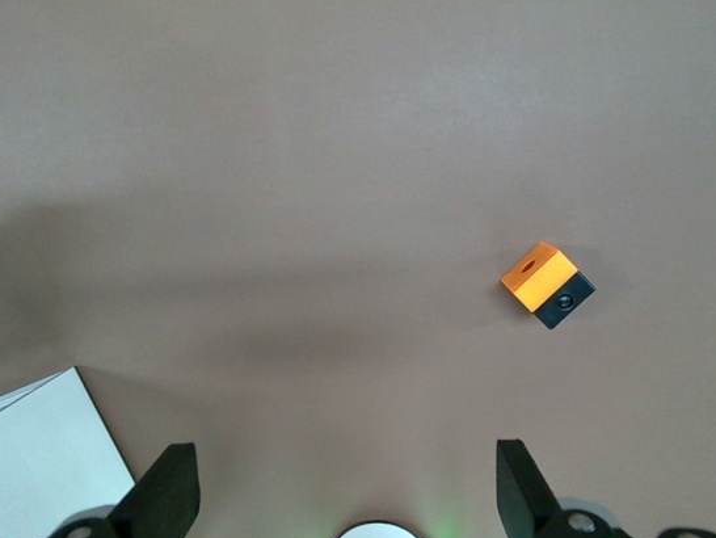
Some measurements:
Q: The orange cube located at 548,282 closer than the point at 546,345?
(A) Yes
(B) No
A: (A)
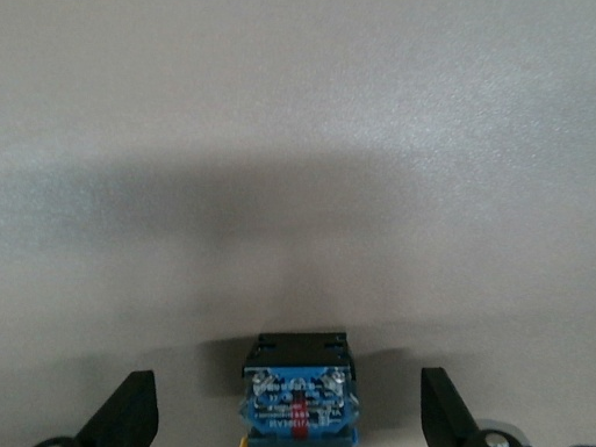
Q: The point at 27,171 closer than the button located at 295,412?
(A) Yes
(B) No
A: (B)
